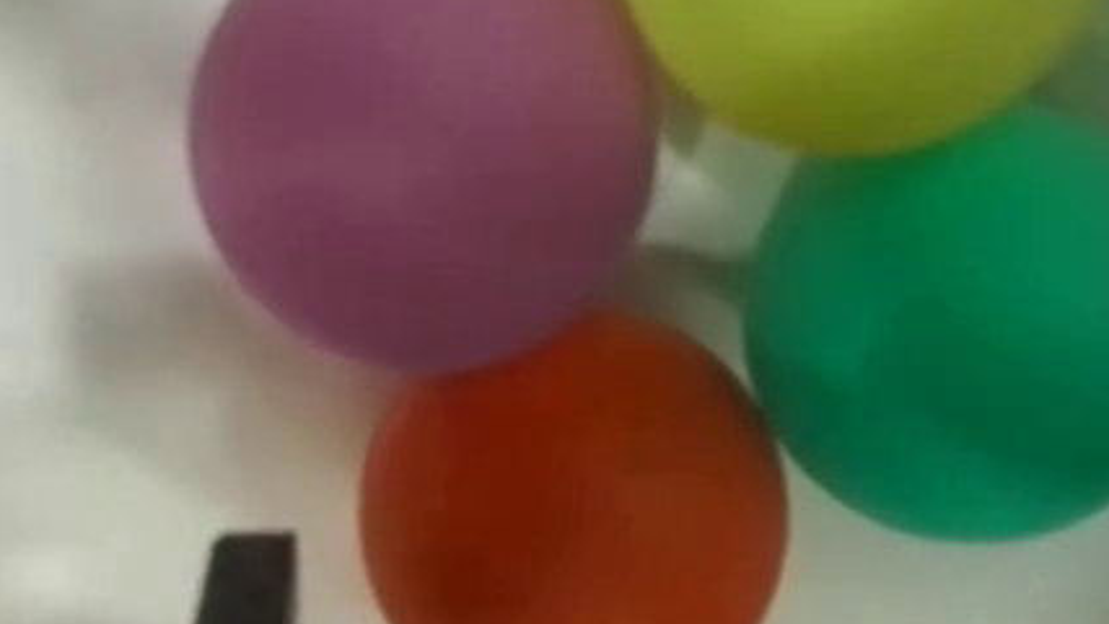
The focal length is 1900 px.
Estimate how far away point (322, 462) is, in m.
0.204
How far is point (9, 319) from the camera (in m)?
0.187
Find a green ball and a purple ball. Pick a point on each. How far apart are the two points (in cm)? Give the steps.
Green ball: pixel (980, 317), depth ≈ 16.4 cm
Purple ball: pixel (428, 76), depth ≈ 16.4 cm
Gap across the image ≈ 5.2 cm
Depth gap = 16.4 - 16.4 = 0.0 cm
Straight-line distance = √(gap across the image² + depth gap²) = √(5.2² + 0.0²) = 5.2 cm
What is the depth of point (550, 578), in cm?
18.0
